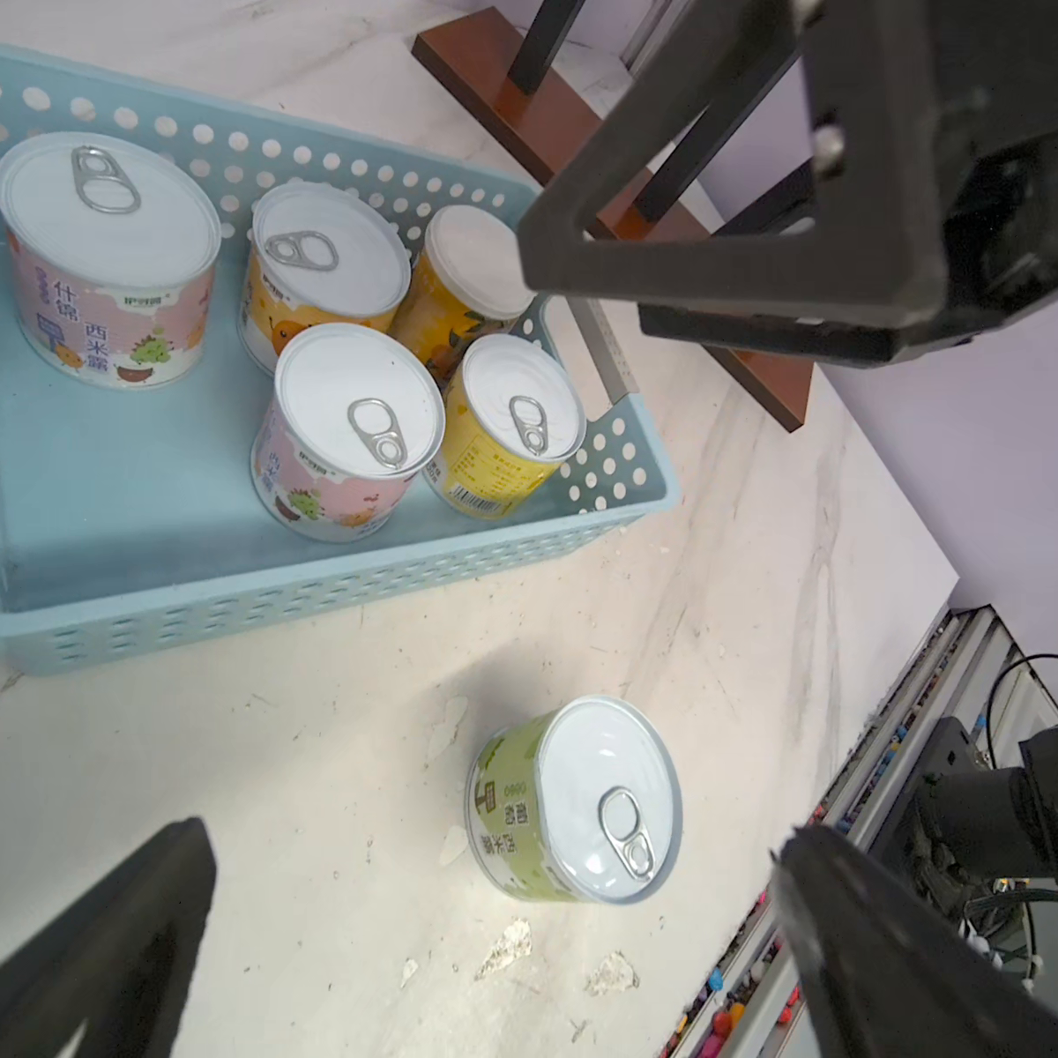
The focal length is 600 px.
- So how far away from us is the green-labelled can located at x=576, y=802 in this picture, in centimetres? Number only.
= 23.5
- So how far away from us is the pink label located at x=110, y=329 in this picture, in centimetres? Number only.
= 23.8
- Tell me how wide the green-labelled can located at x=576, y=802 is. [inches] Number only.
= 3.7
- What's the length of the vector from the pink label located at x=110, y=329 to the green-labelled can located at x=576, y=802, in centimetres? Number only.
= 25.6
